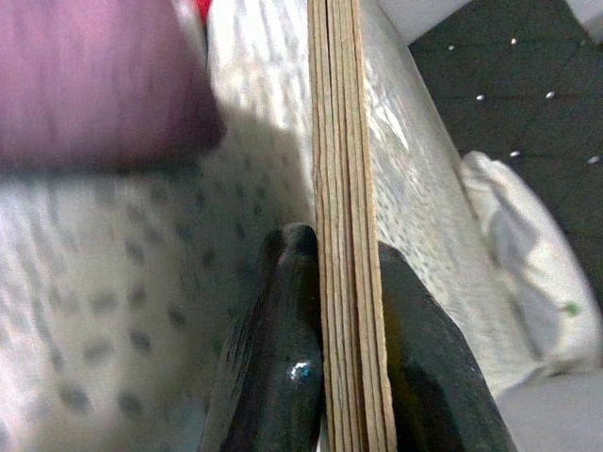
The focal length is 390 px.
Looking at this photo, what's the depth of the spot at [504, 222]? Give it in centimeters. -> It's about 93.6 cm away.
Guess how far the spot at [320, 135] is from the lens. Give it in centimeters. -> The spot at [320, 135] sits about 6.8 cm away.
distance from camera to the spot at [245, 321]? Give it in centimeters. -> I'd estimate 6.6 cm.
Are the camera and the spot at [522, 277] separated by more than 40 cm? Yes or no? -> yes
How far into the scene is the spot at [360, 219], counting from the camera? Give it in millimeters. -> 61 mm, roughly.
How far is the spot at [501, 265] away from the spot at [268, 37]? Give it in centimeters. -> About 87.3 cm apart.
